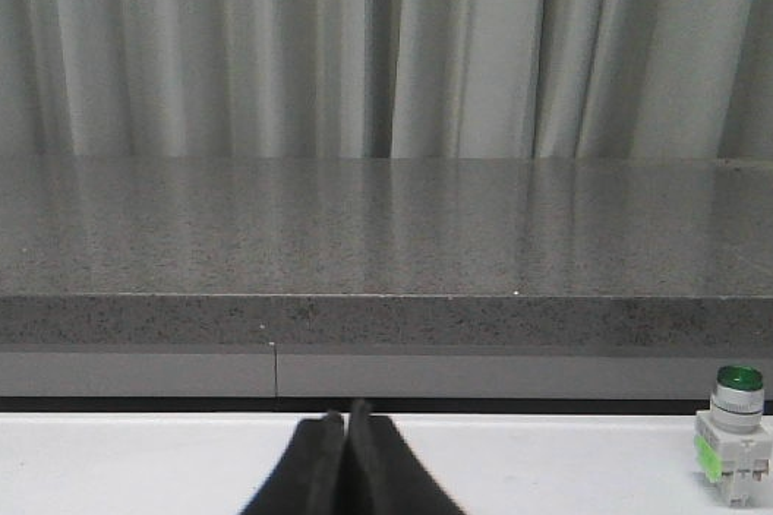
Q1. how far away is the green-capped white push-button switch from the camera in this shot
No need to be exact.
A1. 17 inches

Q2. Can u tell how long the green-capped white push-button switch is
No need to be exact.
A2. 3 inches

